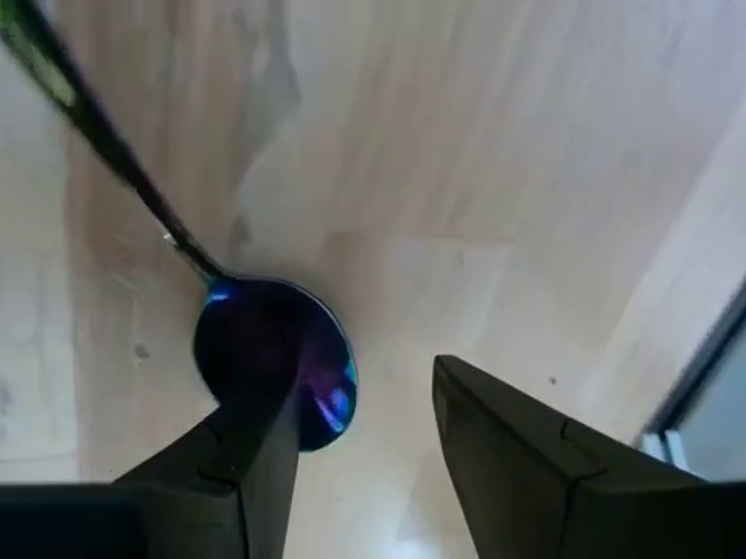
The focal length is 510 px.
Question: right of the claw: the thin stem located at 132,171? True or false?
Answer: false

